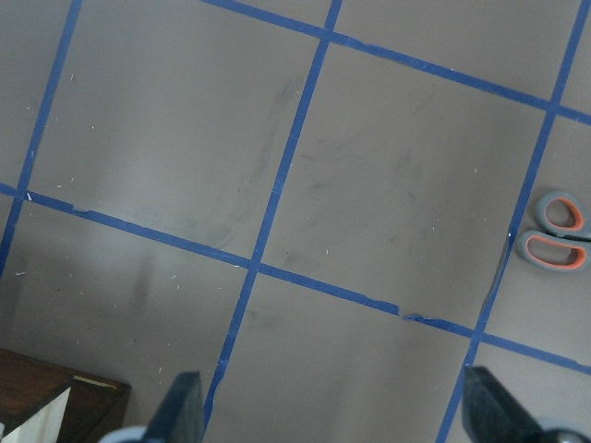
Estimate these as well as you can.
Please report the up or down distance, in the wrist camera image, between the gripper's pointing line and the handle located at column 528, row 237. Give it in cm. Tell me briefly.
Target offset 1.6 centimeters up.
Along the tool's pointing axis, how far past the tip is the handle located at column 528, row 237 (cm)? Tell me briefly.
The handle located at column 528, row 237: 26.5 centimeters.
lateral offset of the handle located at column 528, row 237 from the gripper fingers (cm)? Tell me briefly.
Best guess: 21.2 centimeters right.
